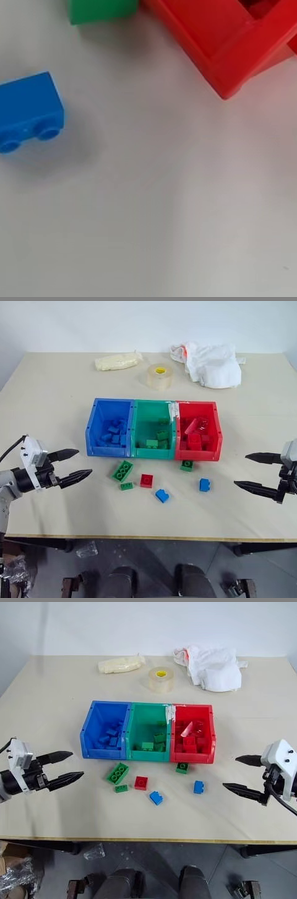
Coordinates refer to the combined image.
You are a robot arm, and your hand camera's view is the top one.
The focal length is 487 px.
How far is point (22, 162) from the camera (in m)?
0.194
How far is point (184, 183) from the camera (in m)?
0.197
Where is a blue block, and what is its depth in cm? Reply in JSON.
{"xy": [19, 112], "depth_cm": 17.6}
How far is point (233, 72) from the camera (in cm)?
17.0
